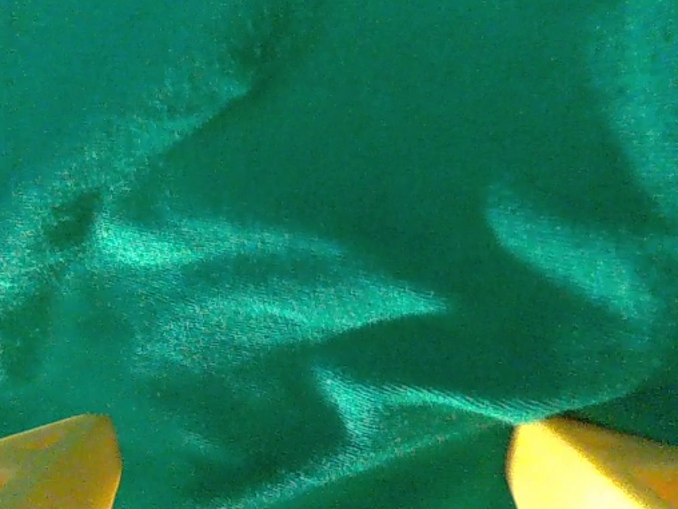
What's the range from the camera to the surface at <393, 201>?
About 88 millimetres.
Where along the depth axis is the surface at <509, 330>, counting from the camera?
About 86 millimetres.
Range to the surface at <462, 382>?
About 86 millimetres.
How far does the surface at <430, 430> sit from the surface at <485, 295>?
About 26 millimetres.
Distance of the surface at <63, 398> from the lens?
About 115 millimetres.
What's the distance from my viewpoint to the surface at <485, 295>?
About 86 millimetres.
Along the viewing direction, how far away is the surface at <430, 430>?
About 92 millimetres.
